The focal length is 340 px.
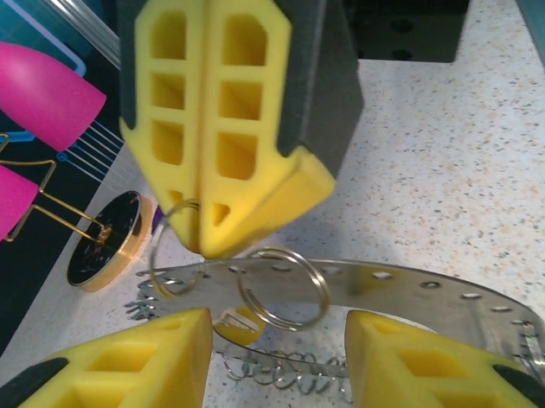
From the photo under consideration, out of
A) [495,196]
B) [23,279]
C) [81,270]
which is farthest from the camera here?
[23,279]

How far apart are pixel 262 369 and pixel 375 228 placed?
0.129 metres

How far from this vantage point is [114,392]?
0.060 m

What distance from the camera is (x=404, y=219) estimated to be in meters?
0.236

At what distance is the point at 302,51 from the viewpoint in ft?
0.207

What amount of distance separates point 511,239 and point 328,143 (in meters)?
0.166

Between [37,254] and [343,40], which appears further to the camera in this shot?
[37,254]

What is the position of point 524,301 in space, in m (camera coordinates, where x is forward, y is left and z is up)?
(0.169, -0.128, -0.049)

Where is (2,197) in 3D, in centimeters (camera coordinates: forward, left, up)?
(29.1, 23.5, 0.6)

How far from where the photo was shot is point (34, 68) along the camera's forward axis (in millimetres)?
321

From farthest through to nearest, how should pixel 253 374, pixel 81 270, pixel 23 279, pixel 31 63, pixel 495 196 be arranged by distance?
1. pixel 23 279
2. pixel 81 270
3. pixel 31 63
4. pixel 253 374
5. pixel 495 196

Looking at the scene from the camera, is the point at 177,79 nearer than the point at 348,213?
Yes

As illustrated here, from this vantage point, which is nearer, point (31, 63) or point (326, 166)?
point (326, 166)

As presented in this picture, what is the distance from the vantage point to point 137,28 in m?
0.078

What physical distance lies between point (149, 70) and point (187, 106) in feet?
0.045

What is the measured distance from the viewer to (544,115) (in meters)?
0.217

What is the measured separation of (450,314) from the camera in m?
0.091

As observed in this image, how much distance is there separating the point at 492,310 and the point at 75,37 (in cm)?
86.3

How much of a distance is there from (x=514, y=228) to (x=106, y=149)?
0.733 metres

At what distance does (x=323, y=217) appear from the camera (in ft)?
0.923

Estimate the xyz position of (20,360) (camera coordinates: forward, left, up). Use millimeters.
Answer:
(462, 349, -216)

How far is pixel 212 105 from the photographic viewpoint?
7.4cm

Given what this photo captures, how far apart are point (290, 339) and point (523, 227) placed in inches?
6.34
